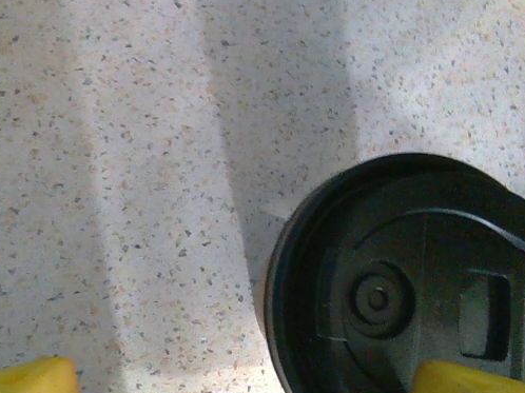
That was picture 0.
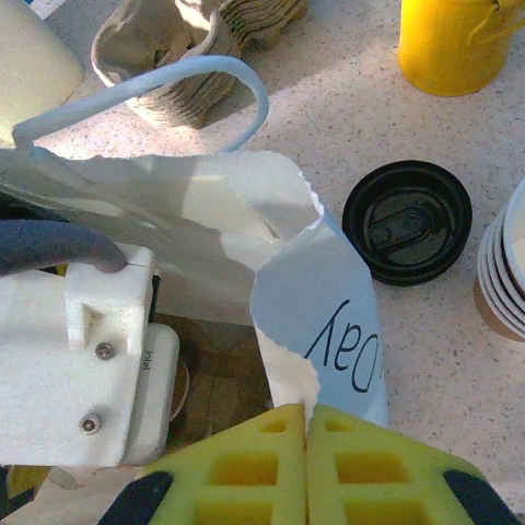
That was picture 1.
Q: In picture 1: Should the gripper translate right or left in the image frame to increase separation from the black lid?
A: Left
